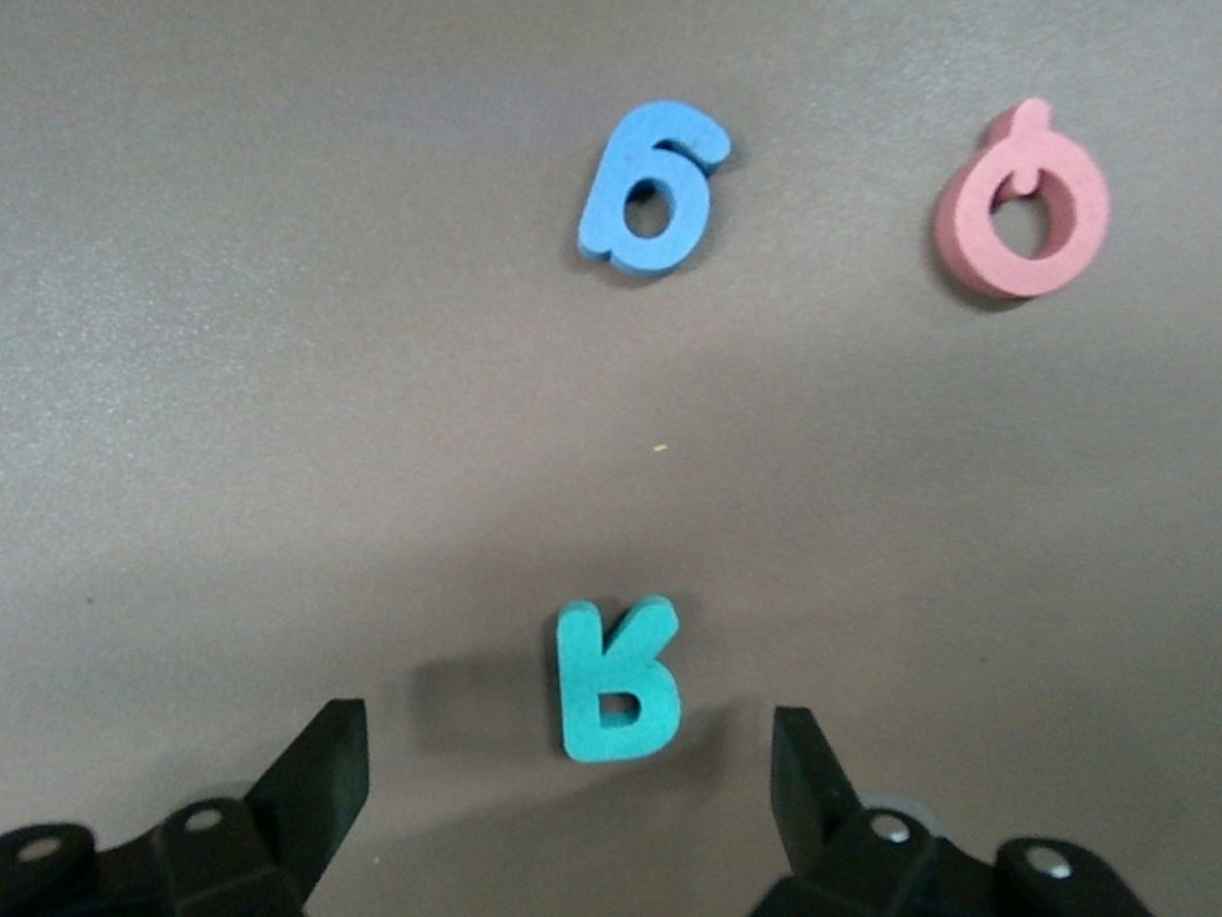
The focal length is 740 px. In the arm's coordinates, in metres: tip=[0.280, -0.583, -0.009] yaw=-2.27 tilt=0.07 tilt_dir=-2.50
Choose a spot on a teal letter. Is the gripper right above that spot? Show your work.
Teal letter: at (617, 679)
Where the gripper would land: (570, 746)
Error right in the image ≈ 0.010 m
Error up in the image ≈ 0.019 m
Image right, in the arm's axes = (cos(yaw), sin(yaw)) = (cos(-2.27), sin(-2.27)) = (-0.644, -0.765)
Image up, in the arm's axes = (-sin(yaw), cos(yaw)) = (0.765, -0.644)
Move = error right * image right + error up * image up = 0.010 * (-0.644, -0.765) + 0.019 * (0.765, -0.644) = (0.008, -0.020) m
Goal = tip + move = (0.280, -0.583) + (0.008, -0.020) = (0.288, -0.603) m
Distance to move = sqrt(0.008^2 + (-0.020)^2) = 0.022 m
Lined up (within 0.02 m)? 0.022 >= 0.02, so no
